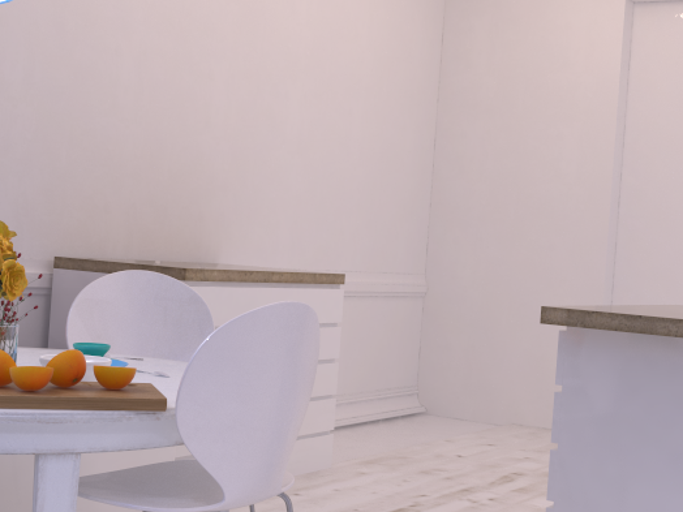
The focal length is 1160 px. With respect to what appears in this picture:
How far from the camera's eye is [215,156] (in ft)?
17.5

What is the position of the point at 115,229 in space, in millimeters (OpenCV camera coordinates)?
(-925, -107, 4833)

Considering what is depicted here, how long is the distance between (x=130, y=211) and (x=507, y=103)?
2738 millimetres

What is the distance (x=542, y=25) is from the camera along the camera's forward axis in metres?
6.67

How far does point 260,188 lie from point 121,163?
0.93m

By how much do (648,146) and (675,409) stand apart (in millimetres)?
3813

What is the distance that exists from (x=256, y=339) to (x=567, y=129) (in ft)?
15.3

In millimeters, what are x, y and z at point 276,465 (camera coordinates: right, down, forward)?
(-129, 423, 2342)

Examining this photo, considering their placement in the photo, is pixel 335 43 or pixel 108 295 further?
pixel 335 43

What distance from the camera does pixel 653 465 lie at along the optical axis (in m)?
2.90

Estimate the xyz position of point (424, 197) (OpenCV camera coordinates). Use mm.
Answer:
(502, -355, 6977)

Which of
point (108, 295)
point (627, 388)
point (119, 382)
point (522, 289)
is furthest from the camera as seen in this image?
point (522, 289)

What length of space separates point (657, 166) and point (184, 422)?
4.78 meters

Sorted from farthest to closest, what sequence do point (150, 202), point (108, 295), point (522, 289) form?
point (522, 289) → point (150, 202) → point (108, 295)

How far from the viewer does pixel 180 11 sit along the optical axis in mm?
5074

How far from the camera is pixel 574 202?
6.53m

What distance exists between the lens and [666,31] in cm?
640

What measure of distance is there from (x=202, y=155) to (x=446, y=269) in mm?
2187

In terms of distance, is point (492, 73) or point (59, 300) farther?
point (492, 73)

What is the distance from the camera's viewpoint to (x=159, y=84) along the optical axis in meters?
4.99

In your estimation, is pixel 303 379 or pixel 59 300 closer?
pixel 303 379

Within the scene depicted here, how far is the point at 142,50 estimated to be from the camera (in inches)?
193

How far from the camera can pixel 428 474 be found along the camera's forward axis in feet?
16.4
